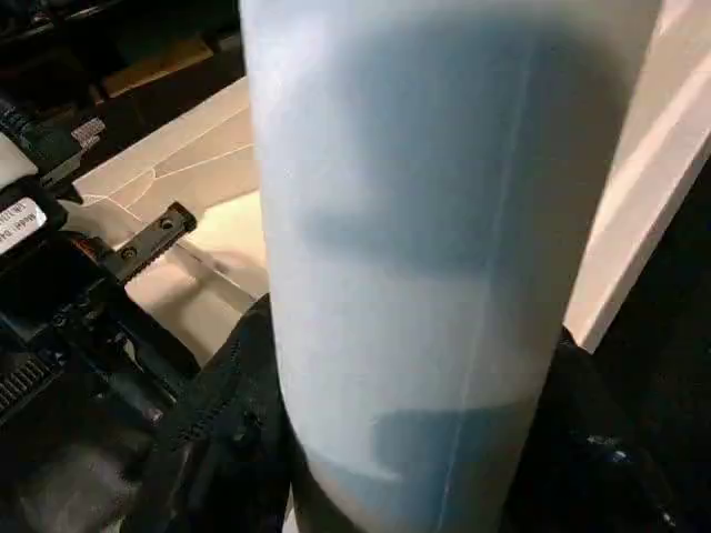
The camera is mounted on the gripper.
Q: camera to the spot at pixel (557, 406) distance pls
A: About 2.8 in
Q: How far is it from the spot at pixel (557, 406) over to the leg located at (444, 222)?
A: About 1.7 in
Q: Guess how far the leg located at (444, 222) is from the lens.
A: About 1.8 in
Q: Which of the spot at pixel (431, 110) or the spot at pixel (247, 464) is the shorter distance from the camera?
A: The spot at pixel (431, 110)
Q: Depth estimate for the spot at pixel (386, 364), please.
A: About 2.2 in
